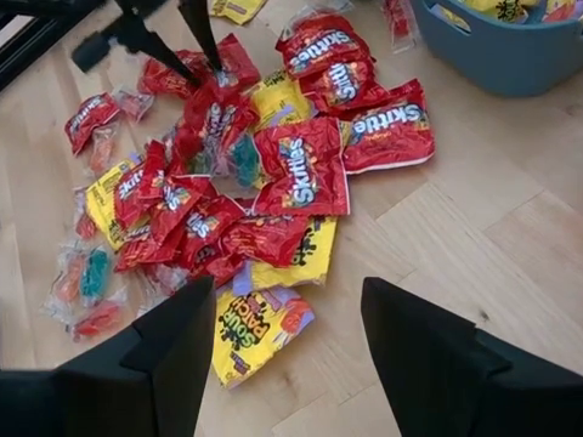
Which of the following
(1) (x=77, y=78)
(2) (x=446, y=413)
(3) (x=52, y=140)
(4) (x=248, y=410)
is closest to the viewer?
(2) (x=446, y=413)

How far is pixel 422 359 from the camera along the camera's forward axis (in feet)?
0.26

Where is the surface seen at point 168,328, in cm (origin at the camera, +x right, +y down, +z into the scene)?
(-2.3, 2.0, 7.0)

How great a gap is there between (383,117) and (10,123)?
1.771 ft

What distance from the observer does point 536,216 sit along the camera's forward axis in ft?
0.85

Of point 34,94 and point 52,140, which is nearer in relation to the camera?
point 52,140

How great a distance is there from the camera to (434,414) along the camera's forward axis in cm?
7.5

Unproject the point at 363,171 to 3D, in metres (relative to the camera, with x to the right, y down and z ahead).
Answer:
(0.053, -0.035, 0.305)

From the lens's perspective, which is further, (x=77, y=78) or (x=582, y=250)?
(x=77, y=78)

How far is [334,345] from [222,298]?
0.09 m

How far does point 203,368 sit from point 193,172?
11.24 inches

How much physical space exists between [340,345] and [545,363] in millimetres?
209

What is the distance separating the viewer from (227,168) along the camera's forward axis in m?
0.34

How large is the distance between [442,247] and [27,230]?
0.43 m

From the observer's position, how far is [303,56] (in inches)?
13.82

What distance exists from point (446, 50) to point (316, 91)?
0.331 ft

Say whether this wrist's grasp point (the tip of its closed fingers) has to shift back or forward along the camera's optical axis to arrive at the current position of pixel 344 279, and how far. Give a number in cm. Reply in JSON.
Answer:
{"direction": "forward", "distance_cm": 17.3}

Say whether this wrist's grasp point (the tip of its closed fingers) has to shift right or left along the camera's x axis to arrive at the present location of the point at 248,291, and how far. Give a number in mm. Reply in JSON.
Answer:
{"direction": "left", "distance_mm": 33}

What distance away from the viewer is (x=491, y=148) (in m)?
0.29

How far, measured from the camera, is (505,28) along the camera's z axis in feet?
0.76

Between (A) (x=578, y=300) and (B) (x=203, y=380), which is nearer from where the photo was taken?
(B) (x=203, y=380)

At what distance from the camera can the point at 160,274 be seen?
12.18 inches

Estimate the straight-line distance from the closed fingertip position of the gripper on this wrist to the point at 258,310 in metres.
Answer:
0.18

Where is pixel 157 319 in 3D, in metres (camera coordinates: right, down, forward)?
(-0.026, 0.020, 0.074)

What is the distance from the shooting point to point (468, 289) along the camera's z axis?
25.5 centimetres

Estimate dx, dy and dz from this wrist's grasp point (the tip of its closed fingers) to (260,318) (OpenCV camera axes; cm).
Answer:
(-2.3, 5.1, 16.7)

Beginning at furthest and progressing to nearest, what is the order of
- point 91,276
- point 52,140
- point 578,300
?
point 52,140 > point 91,276 > point 578,300
